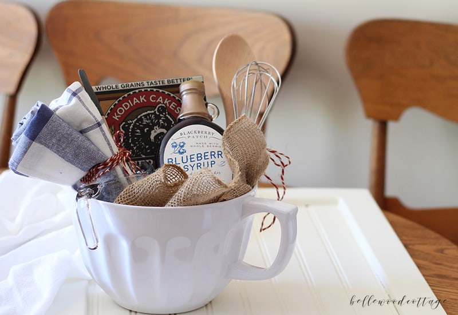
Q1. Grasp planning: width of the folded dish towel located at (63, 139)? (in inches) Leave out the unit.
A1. 4.7

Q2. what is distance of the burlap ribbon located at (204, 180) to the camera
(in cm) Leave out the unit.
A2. 91.4

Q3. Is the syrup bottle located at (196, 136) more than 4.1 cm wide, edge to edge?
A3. Yes.

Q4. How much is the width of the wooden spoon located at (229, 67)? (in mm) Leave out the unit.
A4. 58

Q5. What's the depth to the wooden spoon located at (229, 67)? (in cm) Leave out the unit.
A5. 114.2

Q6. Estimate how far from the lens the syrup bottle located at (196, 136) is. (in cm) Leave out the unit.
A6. 101.7

